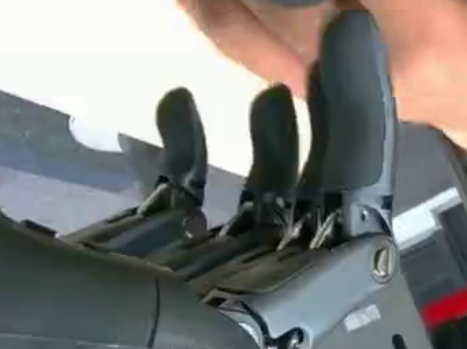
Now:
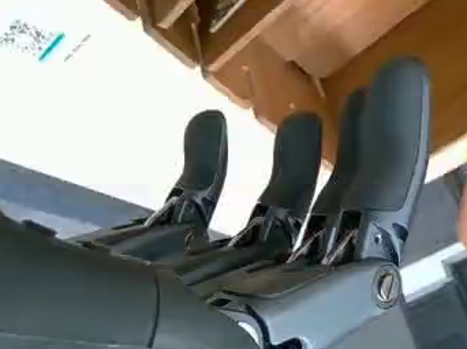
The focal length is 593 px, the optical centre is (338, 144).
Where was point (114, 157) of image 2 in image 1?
[97, 79]
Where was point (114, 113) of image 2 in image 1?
[94, 29]
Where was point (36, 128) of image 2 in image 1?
[17, 45]
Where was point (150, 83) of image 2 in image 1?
out of view
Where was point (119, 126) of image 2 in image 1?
[101, 43]
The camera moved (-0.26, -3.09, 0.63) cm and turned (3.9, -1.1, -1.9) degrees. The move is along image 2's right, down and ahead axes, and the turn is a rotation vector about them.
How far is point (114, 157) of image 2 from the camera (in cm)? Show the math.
In image 1: (97, 79)
Lens distortion: small
Without the rotation = (97, 79) rotated by (-3.9, 1.1, 1.9) degrees = (113, 112)
Shift in y = 112 − 157 = -45 px
Pixels from centre = 112 − 144 = -32 px
Depth = (focal length × move down − pixels from centre × move ahead) / shift = (593 × (-3.09) − (-32) × 0.63) / (-45) = (-1832.37 − (-20.16)) / (-45) = -1812.21 / (-45) = 40.3 cm
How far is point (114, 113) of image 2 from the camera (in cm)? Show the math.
In image 1: (94, 29)
Lens distortion: small
Without the rotation = (94, 29) rotated by (-3.9, 1.1, 1.9) degrees = (113, 63)
Shift in y = 63 − 113 = -50 px
Pixels from centre = 63 − 144 = -81 px
Depth = (focal length × move down − pixels from centre × move ahead) / shift = (593 × (-3.09) − (-81) × 0.63) / (-50) = (-1832.37 − (-51.03)) / (-50) = -1781.34 / (-50) = 35.6 cm
